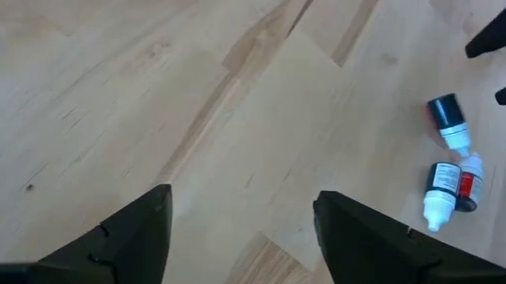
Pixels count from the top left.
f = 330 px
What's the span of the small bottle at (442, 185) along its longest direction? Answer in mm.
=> 48
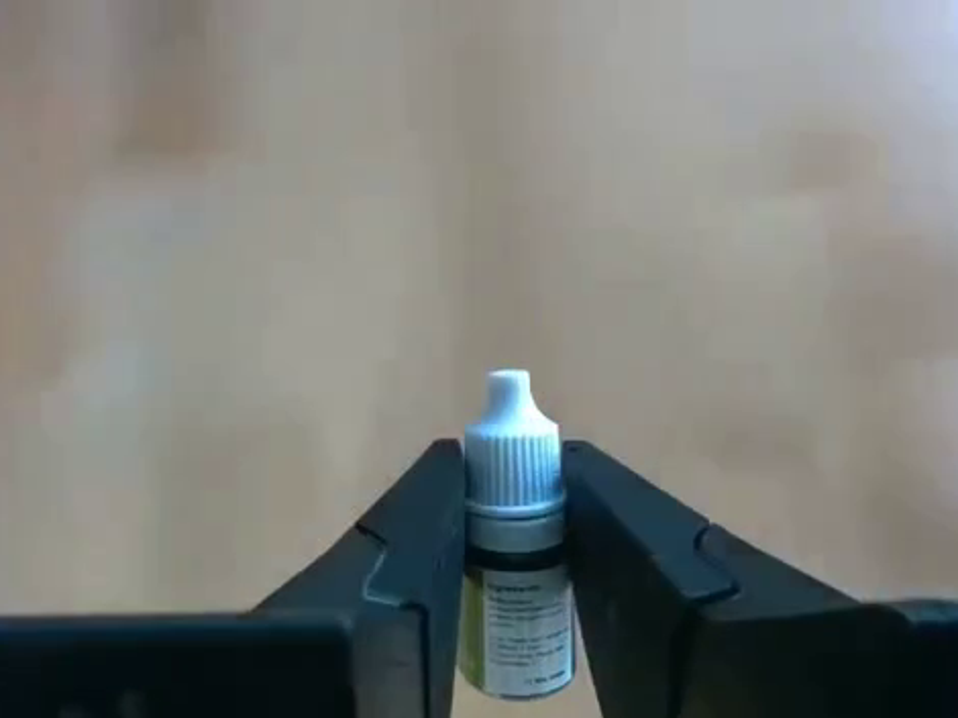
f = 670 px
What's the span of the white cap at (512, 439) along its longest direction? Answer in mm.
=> 23
